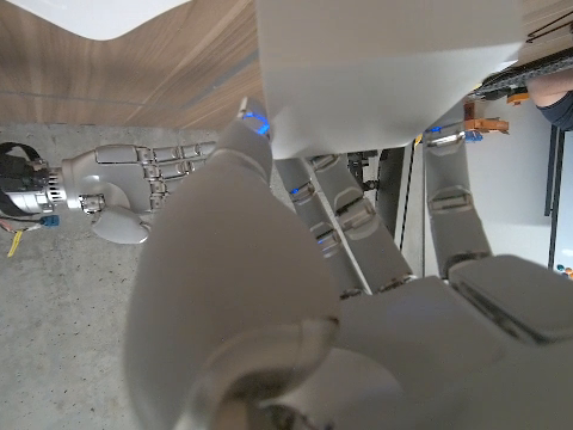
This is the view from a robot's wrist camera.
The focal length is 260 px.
Operator: How far back from the lens is point (196, 158)? Give it in centimetres.
Robot: 37.4 cm.
Operator: How far away does point (556, 23) sit from the point where this was shot? Give it in centimetres.
Robot: 53.9 cm.
Operator: Not the pixel distance, the real one: how far is point (8, 16) from point (143, 36)? Give it in centimetres.
Robot: 12.0 cm.
Operator: Which one is more in the foreground, point (554, 255) or point (143, 36)?
Robot: Point (143, 36).
Operator: Compute the norm of the vector from point (28, 67) to point (196, 158). Give it in centimetres.
Robot: 25.7 cm.
